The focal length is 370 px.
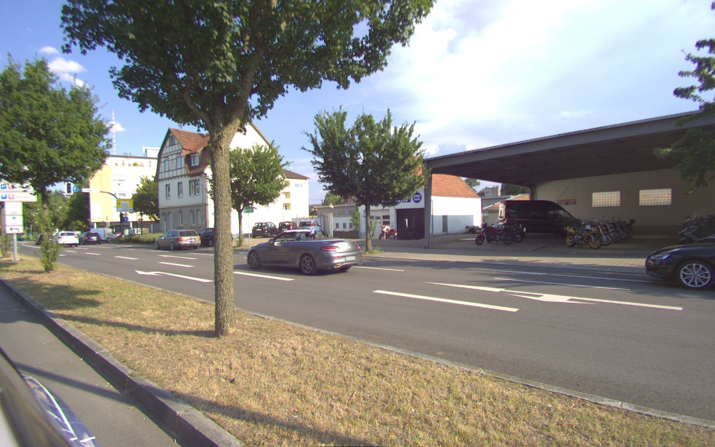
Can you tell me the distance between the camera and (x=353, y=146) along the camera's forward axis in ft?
60.7

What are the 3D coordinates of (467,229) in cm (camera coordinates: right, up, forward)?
(1110, -69, 3576)

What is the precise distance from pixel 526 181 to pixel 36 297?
108 feet

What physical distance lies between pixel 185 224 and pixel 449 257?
31.3m

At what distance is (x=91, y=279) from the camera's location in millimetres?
10513

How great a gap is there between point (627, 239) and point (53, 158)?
2858cm

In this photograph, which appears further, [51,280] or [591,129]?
[591,129]

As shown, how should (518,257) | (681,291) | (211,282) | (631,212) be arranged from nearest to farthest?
1. (681,291)
2. (211,282)
3. (518,257)
4. (631,212)

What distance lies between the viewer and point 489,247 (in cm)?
2037

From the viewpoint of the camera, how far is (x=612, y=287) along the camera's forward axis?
8.41m

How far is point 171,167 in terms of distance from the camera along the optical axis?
133 feet

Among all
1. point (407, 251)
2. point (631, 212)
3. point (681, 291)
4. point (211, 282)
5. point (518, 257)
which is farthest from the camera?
point (631, 212)

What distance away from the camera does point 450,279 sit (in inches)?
394

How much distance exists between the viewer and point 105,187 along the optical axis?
65977mm

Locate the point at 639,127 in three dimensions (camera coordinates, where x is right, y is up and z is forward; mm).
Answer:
(11214, 3593, 14485)

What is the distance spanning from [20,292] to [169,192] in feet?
116

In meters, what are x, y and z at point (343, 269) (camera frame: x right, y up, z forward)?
(-0.24, -1.28, 10.42)

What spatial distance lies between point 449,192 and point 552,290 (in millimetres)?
28538

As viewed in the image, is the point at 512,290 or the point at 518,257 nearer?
the point at 512,290

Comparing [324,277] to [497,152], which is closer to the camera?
[324,277]

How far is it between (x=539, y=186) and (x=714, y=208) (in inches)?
480

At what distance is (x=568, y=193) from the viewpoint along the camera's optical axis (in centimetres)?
3359

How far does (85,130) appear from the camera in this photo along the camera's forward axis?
11.5m
